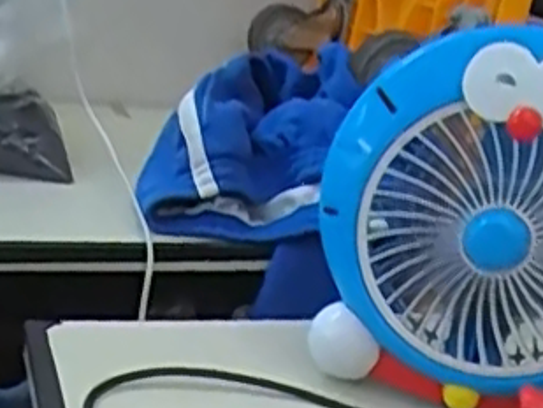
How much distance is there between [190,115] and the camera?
3.244 ft

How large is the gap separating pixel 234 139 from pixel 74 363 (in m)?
0.385

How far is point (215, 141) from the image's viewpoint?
3.255 ft

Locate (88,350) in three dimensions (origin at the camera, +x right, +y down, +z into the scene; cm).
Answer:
(-12.9, 10.3, 68.8)

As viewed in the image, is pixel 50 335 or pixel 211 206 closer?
pixel 50 335

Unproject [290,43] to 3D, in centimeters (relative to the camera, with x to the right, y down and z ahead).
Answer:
(2.6, -21.9, 136.8)

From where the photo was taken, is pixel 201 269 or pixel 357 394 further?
pixel 201 269

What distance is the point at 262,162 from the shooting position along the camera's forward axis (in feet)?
3.308

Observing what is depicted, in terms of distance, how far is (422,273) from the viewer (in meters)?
0.684

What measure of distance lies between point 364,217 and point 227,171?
338 mm

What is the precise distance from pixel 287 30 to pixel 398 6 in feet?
0.556

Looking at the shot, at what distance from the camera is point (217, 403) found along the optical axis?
0.650 m

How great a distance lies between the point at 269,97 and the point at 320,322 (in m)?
0.481

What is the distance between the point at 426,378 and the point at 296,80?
0.559 m

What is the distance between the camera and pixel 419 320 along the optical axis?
688 millimetres

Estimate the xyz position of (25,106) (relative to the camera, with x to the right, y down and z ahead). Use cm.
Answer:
(-26.4, -10.4, 106.4)

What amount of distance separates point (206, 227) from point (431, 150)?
329 millimetres

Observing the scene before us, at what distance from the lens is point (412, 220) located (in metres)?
0.679

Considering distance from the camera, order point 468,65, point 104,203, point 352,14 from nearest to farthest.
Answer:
1. point 468,65
2. point 104,203
3. point 352,14

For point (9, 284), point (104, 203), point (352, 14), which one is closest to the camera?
point (9, 284)

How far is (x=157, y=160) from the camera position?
3.347 ft

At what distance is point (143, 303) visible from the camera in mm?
936

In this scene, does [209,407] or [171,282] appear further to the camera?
[171,282]
